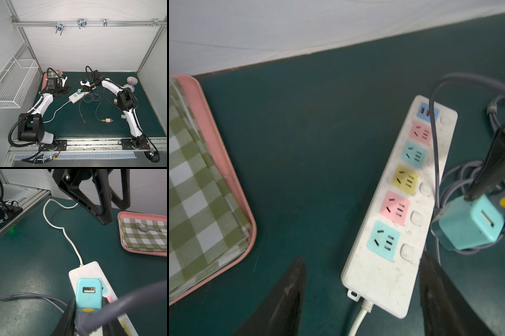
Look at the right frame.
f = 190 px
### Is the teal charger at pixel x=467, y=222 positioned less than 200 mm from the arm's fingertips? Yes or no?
yes

